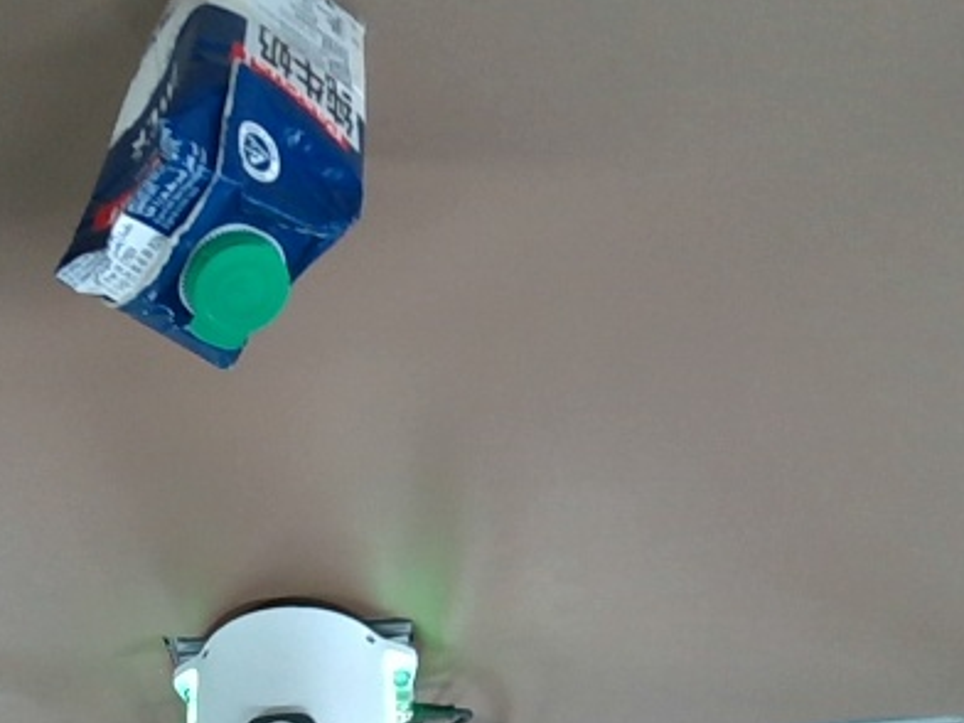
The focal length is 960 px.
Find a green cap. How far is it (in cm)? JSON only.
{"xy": [234, 281], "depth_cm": 28.6}
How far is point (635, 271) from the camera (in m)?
0.516
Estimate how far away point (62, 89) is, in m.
0.443
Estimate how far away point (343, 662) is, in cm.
67.1
